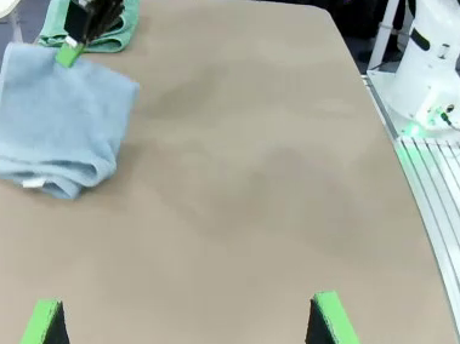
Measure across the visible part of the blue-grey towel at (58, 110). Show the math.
Actual span ≈ 16.8 cm
Endpoints: (30, 188), (77, 61)
Apparent span = √((77 - 30)² + (188 - 61)²) = 135 px
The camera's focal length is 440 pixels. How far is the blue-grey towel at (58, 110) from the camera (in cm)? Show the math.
Distance from the camera = focal length · actual span / apparent span = 440 · 16.8 / 135 = 54.8 cm
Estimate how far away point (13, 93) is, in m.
0.521
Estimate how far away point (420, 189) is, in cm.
72.3
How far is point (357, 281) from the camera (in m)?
0.437
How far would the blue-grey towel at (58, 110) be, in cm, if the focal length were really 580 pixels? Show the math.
Distance from the camera = focal length · actual span / apparent span = 580 · 16.8 / 135 = 72.2 cm
